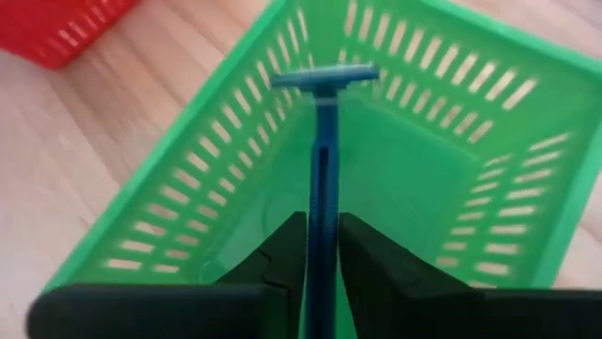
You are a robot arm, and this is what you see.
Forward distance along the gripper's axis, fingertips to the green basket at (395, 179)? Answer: about 0.041 m
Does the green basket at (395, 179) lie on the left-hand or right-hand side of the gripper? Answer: right
